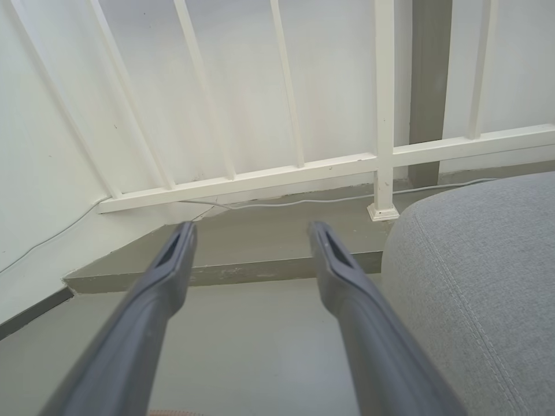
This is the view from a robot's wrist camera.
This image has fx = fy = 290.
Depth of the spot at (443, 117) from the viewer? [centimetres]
Around 85.2 centimetres.

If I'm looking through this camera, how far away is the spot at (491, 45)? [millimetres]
Maybe 597 millimetres.

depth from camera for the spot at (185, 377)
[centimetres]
It's about 58.2 centimetres away.

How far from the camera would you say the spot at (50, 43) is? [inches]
I'd say 25.4 inches.

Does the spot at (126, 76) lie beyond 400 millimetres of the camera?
yes

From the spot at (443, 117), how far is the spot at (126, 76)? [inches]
I get 34.0 inches.

